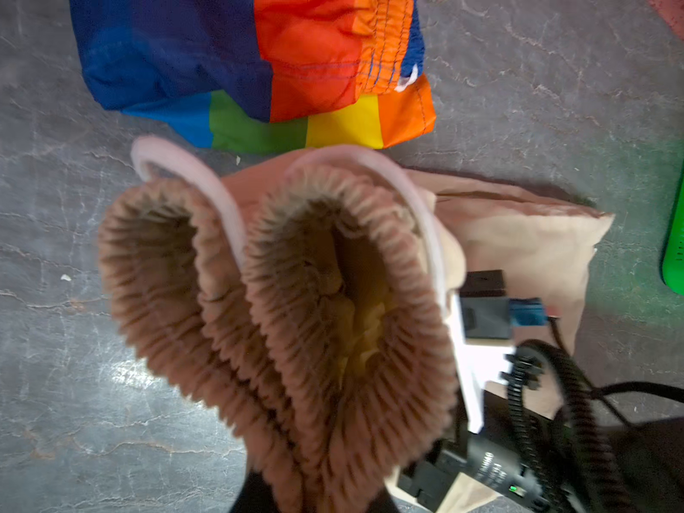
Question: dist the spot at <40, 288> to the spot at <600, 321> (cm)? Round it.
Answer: ~58cm

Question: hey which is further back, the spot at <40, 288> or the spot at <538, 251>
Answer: The spot at <538, 251>

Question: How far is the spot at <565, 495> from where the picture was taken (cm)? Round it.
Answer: ~18cm

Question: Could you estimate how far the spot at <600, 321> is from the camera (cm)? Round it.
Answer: ~40cm

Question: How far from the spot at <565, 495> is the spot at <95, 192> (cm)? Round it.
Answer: ~35cm

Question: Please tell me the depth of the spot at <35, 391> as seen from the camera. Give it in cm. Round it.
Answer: ~18cm

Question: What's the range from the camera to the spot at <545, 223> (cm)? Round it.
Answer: ~33cm

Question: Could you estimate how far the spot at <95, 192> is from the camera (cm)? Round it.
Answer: ~19cm

